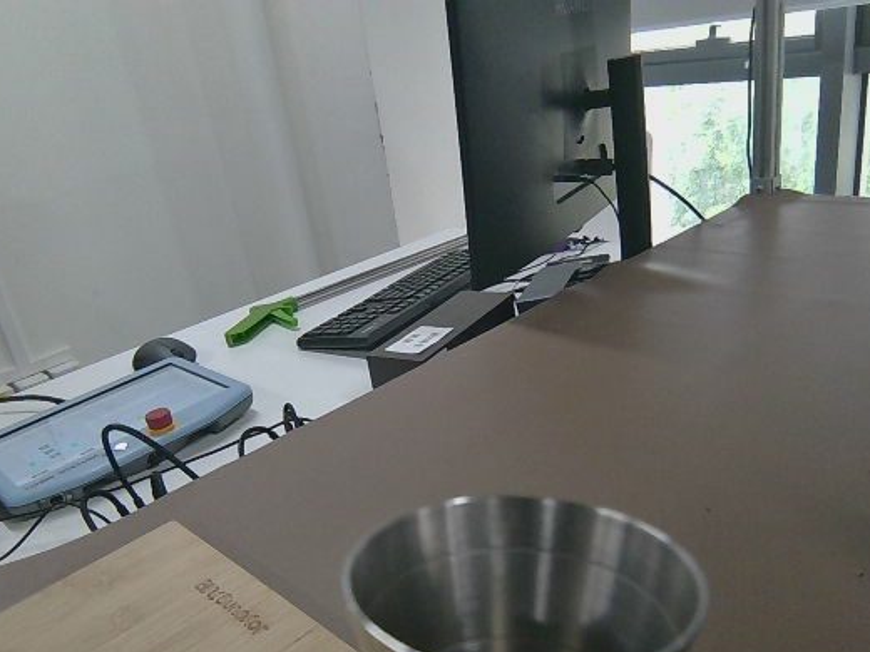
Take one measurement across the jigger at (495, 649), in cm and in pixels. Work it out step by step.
True size ≈ 8.3 cm
Edge pixels: (362, 649), (685, 649)
Size in pixels = 685 − 362 = 323 px
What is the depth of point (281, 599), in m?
0.45
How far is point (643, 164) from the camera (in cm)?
96.7
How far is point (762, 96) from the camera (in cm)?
108.0
